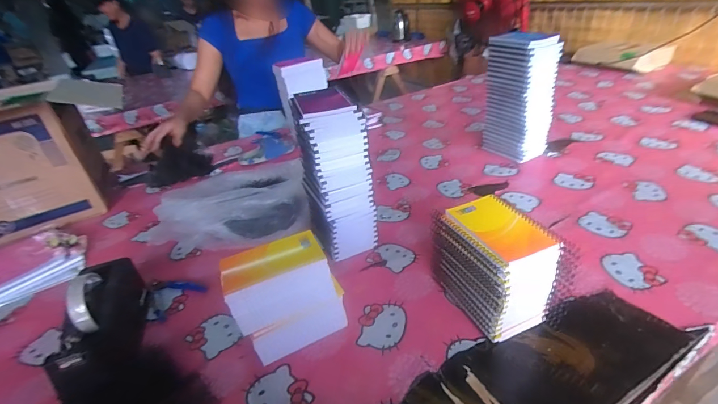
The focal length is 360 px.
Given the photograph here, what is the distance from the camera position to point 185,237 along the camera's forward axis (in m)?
0.81

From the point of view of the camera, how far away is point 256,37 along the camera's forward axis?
135.4 centimetres

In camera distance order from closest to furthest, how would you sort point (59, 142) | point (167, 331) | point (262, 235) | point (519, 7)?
point (167, 331) < point (262, 235) < point (59, 142) < point (519, 7)

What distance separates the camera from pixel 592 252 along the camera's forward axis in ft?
2.04

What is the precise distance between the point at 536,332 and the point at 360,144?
37.7 cm

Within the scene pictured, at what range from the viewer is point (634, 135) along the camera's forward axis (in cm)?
100.3

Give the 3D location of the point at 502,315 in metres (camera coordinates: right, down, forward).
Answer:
(0.185, 0.146, 0.466)

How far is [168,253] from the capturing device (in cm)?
78.4

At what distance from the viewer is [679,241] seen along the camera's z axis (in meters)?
0.63

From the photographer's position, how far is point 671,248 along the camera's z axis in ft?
2.01

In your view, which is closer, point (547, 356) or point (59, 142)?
point (547, 356)

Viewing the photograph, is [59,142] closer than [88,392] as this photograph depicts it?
No

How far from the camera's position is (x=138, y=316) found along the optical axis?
59.1 centimetres

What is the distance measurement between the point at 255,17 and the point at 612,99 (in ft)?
4.26

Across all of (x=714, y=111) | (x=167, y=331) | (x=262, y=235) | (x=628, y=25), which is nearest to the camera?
(x=167, y=331)

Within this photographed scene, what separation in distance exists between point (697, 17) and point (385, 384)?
195.5 cm

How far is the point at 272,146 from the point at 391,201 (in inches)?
20.04

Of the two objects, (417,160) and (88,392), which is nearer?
(88,392)

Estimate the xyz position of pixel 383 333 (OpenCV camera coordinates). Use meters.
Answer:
(0.035, 0.193, 0.531)

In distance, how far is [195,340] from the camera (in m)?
0.56

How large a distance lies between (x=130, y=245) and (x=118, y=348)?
367 millimetres

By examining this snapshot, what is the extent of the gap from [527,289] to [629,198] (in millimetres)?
468

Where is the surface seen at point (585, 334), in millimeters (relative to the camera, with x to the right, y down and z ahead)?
(307, 179, 489)
